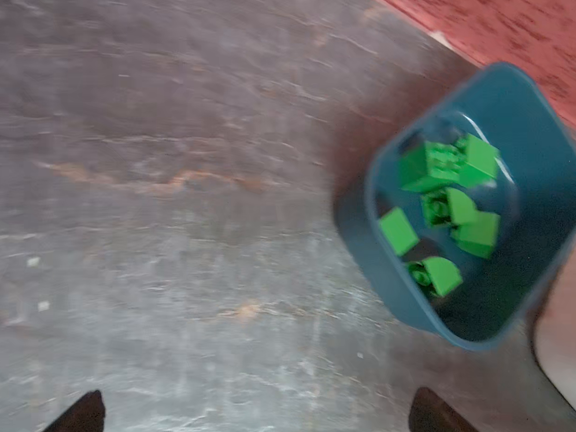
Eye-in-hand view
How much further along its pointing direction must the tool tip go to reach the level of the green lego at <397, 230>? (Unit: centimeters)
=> Approx. 17.2 cm.
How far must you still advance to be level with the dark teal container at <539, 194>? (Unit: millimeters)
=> 246 mm or so.
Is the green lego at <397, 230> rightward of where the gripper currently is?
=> Yes.
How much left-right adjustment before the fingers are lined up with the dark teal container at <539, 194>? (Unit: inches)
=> 11.9 in to the right, approximately.
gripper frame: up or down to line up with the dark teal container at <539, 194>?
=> It's down.
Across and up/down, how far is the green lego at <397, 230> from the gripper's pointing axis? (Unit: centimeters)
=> Move 12.1 cm to the right and 3.1 cm down.
